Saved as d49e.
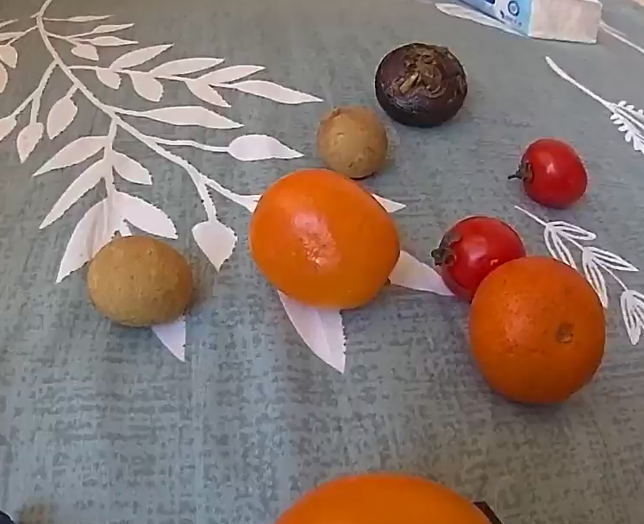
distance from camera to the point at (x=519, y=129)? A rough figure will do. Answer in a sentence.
It's about 253 mm away.
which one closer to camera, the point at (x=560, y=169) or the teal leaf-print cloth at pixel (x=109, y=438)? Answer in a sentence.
The teal leaf-print cloth at pixel (x=109, y=438) is nearer the lens.
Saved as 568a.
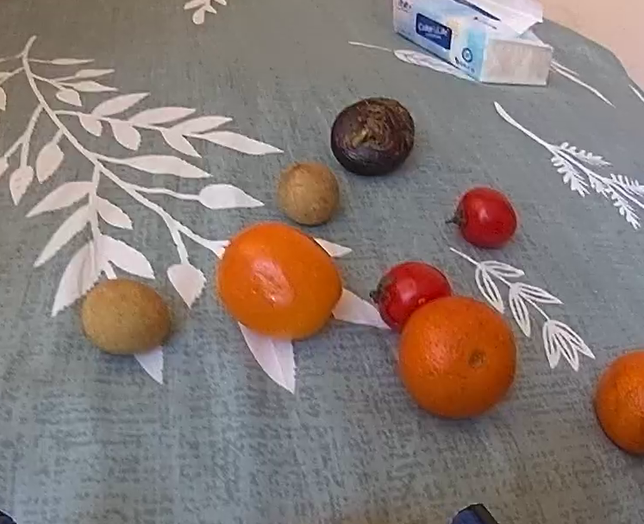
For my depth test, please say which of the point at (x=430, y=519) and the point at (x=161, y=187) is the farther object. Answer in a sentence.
The point at (x=161, y=187) sits farther back.
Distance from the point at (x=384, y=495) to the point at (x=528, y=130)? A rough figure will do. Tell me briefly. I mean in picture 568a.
About 303 mm apart.
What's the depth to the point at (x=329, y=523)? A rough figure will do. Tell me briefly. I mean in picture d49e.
About 78 mm.
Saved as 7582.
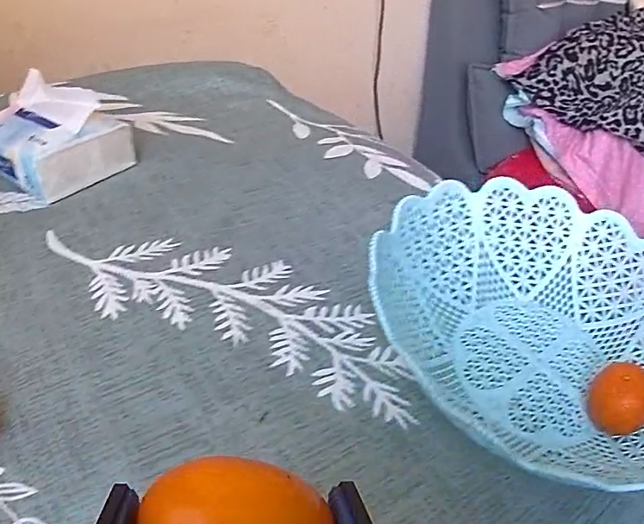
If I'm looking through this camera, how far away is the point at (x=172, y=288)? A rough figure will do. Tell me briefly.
Estimated at 312 mm.
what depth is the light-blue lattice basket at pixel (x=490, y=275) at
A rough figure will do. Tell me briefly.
About 334 mm.
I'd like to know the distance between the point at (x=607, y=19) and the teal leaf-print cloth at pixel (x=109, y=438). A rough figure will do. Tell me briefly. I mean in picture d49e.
Looks like 604 mm.
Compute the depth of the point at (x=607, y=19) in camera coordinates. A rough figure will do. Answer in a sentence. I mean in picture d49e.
It's roughly 476 mm from the lens.
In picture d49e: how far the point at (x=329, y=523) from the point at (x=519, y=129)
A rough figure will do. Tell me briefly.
About 230 mm apart.
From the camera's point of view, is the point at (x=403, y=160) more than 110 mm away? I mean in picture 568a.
Yes.
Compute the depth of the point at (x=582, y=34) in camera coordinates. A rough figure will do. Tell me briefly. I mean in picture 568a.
Maybe 1233 mm.
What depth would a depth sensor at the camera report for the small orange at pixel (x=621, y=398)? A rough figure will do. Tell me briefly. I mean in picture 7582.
Close to 236 mm.
